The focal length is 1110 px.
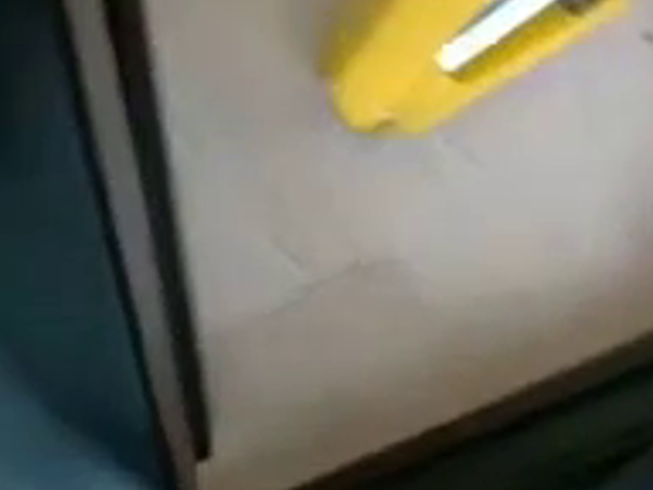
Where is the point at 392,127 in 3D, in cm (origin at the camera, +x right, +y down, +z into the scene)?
(0.9, -1.7, 17.8)

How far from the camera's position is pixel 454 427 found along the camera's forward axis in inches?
8.20

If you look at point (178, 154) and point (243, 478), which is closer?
point (178, 154)

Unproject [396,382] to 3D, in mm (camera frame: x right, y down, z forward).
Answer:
(12, 25, 206)

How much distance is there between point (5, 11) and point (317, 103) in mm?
69

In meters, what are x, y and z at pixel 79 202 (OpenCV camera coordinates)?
(-0.030, -0.005, 0.134)

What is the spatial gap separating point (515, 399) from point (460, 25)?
0.073 meters

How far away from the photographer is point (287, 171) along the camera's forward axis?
0.610 feet

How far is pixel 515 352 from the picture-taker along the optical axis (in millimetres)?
204

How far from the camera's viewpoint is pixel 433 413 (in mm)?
209

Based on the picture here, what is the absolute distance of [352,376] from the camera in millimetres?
204

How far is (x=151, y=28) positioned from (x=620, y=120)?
73 millimetres

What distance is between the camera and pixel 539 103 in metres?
0.185

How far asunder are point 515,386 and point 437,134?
0.050 meters

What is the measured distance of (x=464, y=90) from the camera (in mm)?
169

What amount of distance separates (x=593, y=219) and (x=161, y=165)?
0.070m

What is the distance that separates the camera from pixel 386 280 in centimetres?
19.6

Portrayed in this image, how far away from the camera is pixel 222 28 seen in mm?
174

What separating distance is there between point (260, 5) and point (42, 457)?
7.5 centimetres
